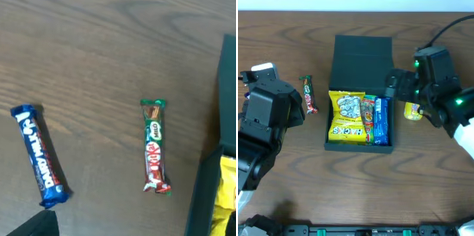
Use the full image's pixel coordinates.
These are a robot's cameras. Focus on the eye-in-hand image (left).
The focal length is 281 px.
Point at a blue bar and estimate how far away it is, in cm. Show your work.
Pixel: (40, 154)
Edges: (19, 106), (55, 204)
Apparent span = sqrt((55 - 19)**2 + (204 - 106)**2) = 104 px
True span ~ 14.0 cm
Depth = focal length * true span / apparent span = 281 * 14.0 / 104 = 37.8 cm
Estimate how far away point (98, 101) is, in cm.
42.0
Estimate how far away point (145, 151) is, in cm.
38.2
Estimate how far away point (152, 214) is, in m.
0.368
